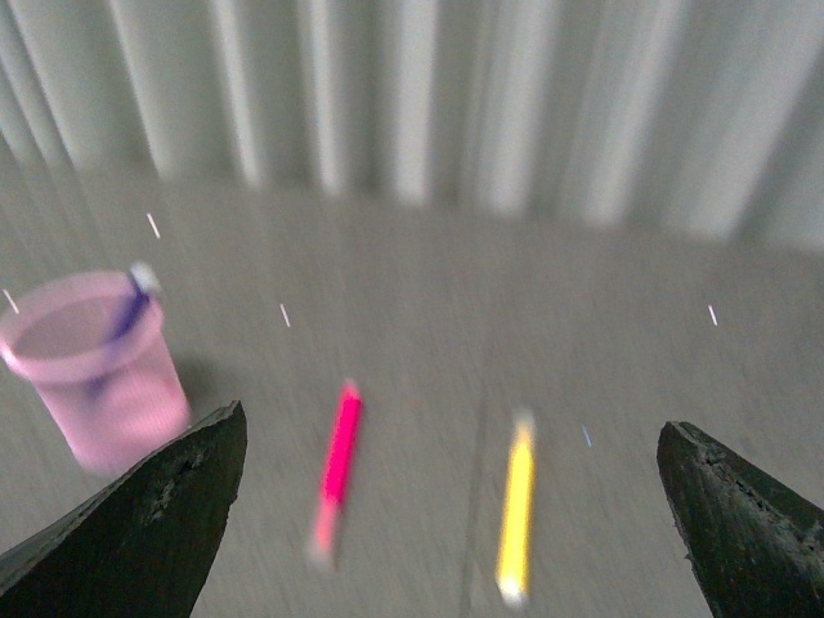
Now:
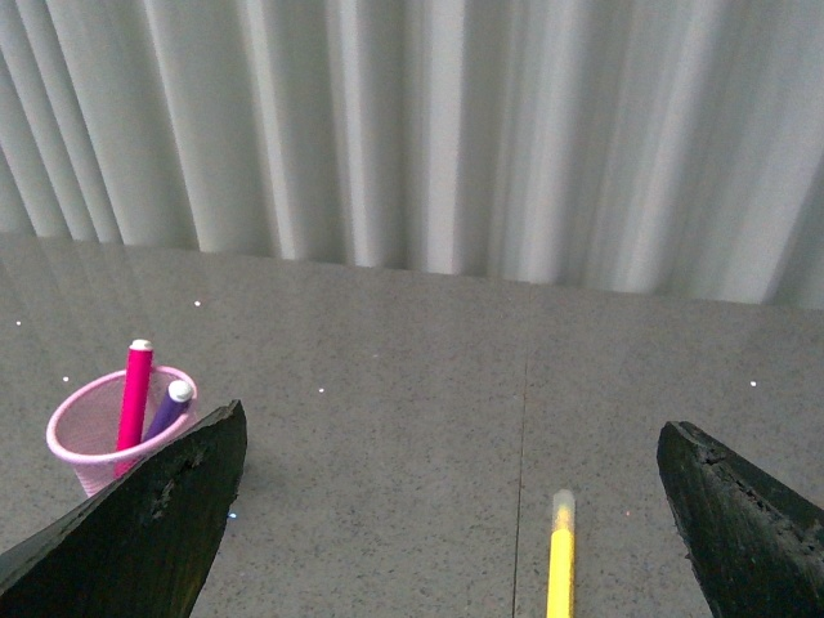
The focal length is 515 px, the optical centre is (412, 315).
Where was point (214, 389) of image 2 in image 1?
[173, 310]
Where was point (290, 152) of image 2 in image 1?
[253, 64]
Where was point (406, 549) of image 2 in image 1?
[367, 464]
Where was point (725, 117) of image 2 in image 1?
[709, 43]
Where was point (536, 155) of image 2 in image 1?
[513, 77]
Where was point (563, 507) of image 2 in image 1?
[524, 427]
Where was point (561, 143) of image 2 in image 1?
[540, 65]
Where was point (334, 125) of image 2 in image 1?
[300, 35]
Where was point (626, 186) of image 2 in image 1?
[603, 114]
